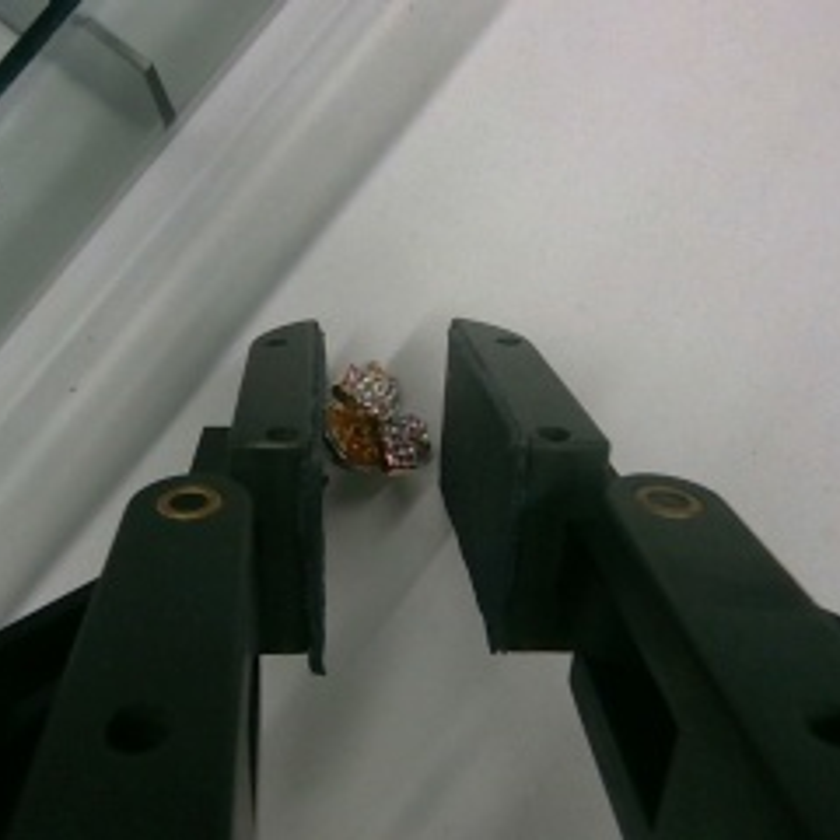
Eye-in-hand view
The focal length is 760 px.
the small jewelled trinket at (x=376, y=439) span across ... 1.1 cm
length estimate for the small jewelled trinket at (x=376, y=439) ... 1.5 cm
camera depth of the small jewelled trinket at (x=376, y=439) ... 10.4 cm
